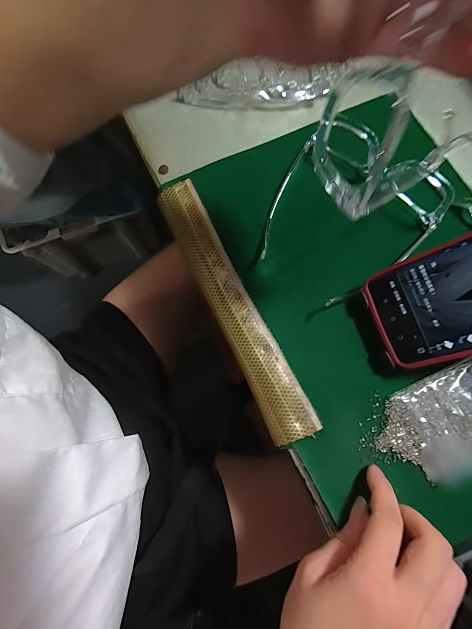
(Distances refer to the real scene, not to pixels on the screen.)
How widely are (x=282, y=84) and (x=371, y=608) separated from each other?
431mm

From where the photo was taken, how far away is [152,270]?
0.501m

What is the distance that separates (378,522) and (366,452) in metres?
0.055

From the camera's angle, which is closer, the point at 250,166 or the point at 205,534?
the point at 250,166

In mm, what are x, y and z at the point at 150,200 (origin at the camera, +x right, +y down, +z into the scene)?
(-214, -288, 742)

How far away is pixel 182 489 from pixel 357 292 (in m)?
0.325

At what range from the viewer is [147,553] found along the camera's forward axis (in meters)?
0.312

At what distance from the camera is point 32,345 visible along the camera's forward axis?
20.5 cm

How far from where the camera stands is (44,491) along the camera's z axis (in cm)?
16.1

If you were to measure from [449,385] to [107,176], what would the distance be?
0.730 m

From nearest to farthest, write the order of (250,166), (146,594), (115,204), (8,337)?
(8,337), (250,166), (146,594), (115,204)

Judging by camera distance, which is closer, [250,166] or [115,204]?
[250,166]

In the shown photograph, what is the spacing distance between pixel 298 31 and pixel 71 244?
964mm

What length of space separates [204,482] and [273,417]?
223 mm

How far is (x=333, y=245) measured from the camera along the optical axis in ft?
0.938

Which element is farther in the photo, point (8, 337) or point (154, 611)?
point (154, 611)

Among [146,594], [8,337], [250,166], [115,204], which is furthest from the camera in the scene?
[115,204]

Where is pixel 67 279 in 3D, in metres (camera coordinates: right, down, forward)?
(-0.605, -0.124, 1.060)

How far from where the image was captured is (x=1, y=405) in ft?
0.557

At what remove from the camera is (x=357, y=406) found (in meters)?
0.248

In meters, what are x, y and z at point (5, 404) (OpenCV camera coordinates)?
(-0.135, 0.052, 0.173)

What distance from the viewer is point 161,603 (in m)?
0.363

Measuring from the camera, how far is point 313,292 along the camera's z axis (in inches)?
10.72
